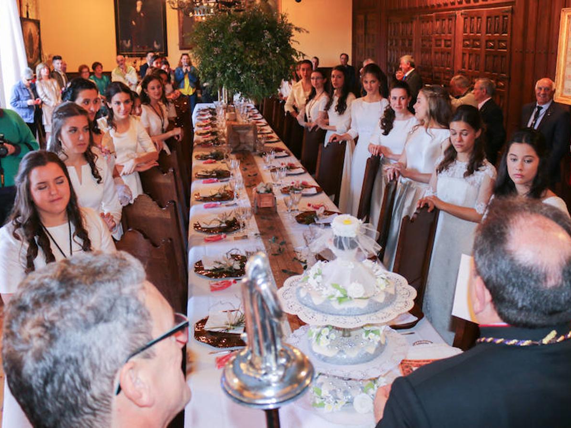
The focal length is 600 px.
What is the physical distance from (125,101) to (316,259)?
2838 mm

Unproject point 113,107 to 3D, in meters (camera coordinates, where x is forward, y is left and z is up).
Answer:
(5.09, 1.45, 0.90)

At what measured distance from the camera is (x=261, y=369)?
916 mm

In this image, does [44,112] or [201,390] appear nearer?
[201,390]

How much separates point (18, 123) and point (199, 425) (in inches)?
149

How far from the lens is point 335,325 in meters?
1.87

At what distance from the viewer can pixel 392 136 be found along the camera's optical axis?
17.4 feet

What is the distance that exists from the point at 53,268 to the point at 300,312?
3.09 feet

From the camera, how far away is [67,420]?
113 centimetres

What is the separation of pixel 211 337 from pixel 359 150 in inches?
164

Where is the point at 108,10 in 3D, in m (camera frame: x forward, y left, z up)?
(17.89, 5.25, 6.06)

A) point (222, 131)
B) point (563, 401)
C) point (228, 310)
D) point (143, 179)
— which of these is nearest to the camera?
point (563, 401)

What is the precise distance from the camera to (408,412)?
4.31 feet

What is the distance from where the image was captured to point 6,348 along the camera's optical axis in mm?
1132

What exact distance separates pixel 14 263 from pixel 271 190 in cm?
200

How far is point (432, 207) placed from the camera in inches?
124

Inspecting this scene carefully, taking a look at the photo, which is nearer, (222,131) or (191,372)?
(191,372)

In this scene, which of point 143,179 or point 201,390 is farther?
point 143,179

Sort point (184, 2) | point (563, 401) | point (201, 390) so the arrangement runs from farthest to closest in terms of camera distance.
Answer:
point (184, 2) > point (201, 390) > point (563, 401)

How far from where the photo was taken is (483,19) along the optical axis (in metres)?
8.81

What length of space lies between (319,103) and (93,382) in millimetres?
6506

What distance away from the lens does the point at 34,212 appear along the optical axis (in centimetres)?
267

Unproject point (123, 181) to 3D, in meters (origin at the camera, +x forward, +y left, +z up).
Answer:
(4.25, 1.15, 0.23)
